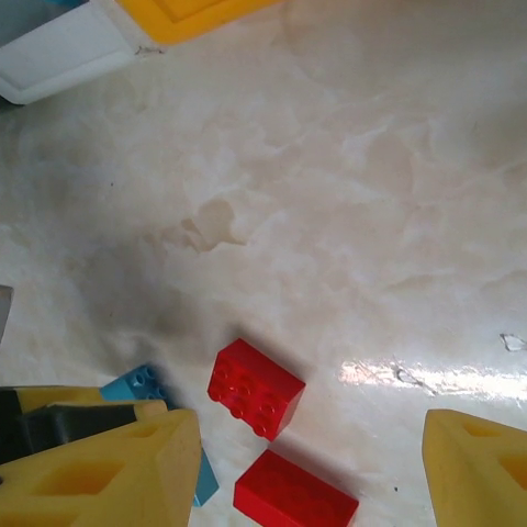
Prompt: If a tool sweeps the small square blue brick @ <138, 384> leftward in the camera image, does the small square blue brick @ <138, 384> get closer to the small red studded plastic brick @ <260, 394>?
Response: No.

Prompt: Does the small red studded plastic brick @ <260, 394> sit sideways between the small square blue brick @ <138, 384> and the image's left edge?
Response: No.

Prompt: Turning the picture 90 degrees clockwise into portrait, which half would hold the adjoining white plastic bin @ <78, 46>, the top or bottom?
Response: Top.

